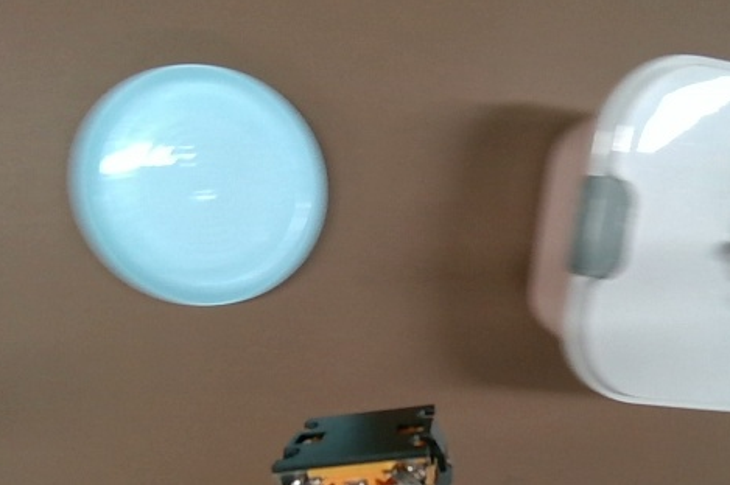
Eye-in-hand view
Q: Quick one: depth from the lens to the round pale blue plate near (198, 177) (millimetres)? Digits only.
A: 484
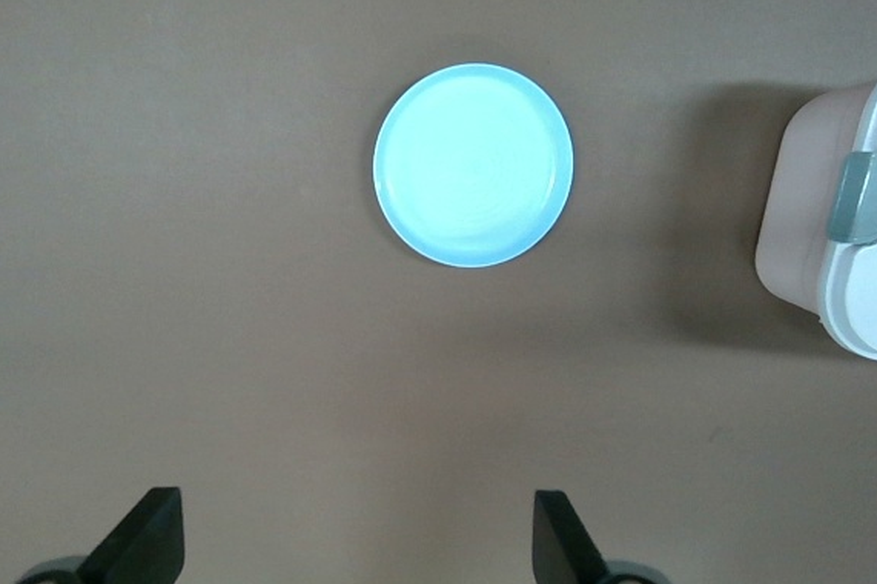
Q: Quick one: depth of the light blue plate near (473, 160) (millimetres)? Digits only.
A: 567
